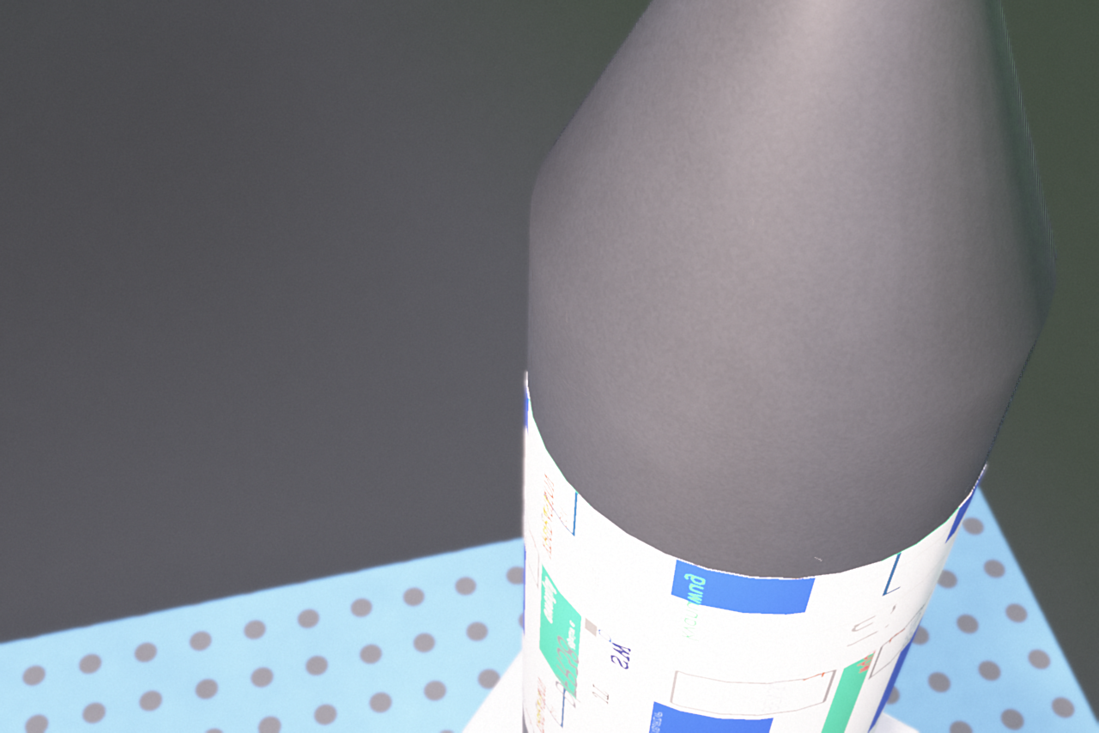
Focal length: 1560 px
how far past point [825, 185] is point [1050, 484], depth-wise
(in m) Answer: 1.398 m.
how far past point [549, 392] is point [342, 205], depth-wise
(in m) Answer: 1.575 m.
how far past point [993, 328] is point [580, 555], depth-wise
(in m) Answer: 0.047 m.
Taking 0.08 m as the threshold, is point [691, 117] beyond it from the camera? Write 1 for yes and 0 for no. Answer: 1
